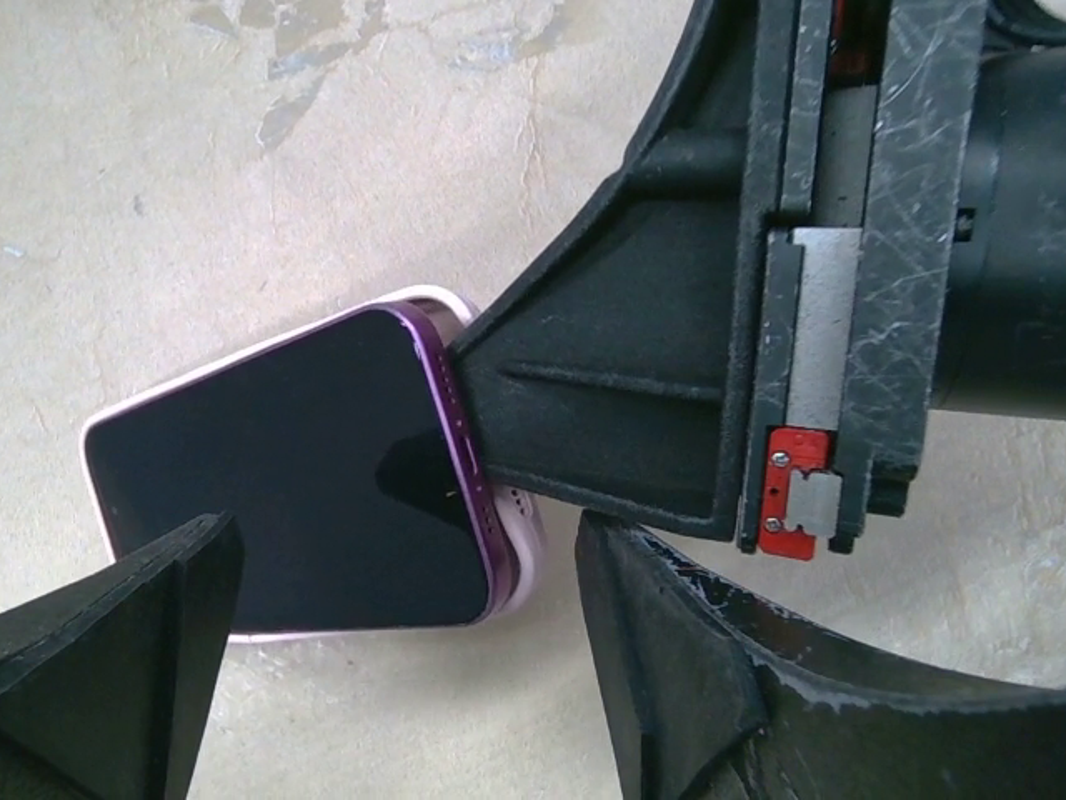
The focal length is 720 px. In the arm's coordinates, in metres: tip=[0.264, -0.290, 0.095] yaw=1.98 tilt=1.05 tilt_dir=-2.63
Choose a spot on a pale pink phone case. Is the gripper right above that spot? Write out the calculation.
Pale pink phone case: pixel (520, 559)
Going straight down, the gripper lands at: (411, 528)
Offset right in the image ≈ 0.022 m
Offset up in the image ≈ -0.006 m
Image right, in the arm's axes = (cos(yaw), sin(yaw)) = (cos(1.98), sin(1.98)) = (-0.398, 0.917)
Image up, in the arm's axes = (-sin(yaw), cos(yaw)) = (-0.917, -0.398)
Move = offset right · image right + offset up · image up = 0.022 · (-0.398, 0.917) + (-0.006) · (-0.917, -0.398) = (-0.003, 0.023) m
New position = tip + move = (0.264, -0.290) + (-0.003, 0.023) = (0.261, -0.267) m
Length of the move = √((-0.003)² + 0.023²) = 0.023 m
Lined up (within 0.02 m)? 0.023 ≥ 0.02, so no
